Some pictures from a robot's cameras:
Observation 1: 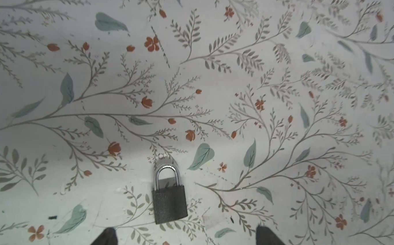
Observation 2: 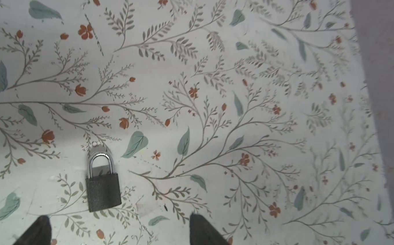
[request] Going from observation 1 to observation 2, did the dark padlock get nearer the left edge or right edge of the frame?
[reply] Left edge
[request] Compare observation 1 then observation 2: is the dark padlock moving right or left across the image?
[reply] Left
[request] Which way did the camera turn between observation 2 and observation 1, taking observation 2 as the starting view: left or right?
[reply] Left
